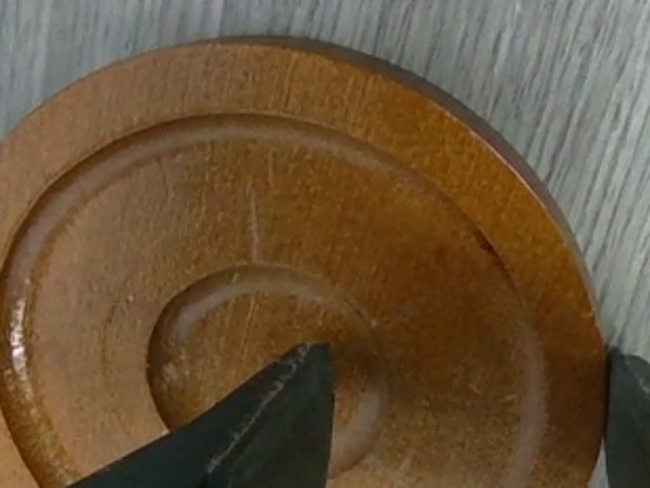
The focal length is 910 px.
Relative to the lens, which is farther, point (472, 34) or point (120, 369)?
point (120, 369)

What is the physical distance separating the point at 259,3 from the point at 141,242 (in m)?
0.04

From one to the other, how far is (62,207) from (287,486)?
0.201 feet

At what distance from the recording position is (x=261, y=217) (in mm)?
143

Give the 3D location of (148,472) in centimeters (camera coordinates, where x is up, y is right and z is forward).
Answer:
(-2.3, -1.8, 9.7)

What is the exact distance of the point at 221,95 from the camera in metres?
0.14

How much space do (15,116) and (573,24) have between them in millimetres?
91

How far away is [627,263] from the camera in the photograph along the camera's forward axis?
0.14 meters

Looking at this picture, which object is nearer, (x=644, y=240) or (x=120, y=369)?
(x=644, y=240)

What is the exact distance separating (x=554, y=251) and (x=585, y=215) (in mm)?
13

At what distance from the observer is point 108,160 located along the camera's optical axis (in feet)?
0.48

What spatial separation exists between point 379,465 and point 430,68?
6.5cm

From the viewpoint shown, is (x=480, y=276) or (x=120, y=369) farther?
(x=120, y=369)

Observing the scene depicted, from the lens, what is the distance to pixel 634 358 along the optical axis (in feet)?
0.44

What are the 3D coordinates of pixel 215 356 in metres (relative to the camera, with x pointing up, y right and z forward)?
(-0.019, -0.017, 0.155)

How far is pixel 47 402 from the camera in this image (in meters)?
0.16

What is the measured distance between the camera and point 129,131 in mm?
143

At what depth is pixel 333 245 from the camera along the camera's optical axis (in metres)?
0.14

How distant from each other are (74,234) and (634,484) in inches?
3.71

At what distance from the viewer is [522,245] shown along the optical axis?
0.431ft

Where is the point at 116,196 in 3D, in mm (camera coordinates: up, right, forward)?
(7, -31, 149)
